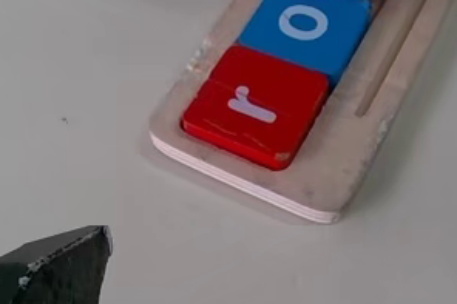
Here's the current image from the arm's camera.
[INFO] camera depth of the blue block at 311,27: 181 millimetres
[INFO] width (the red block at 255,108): 32 millimetres
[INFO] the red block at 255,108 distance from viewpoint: 168 millimetres
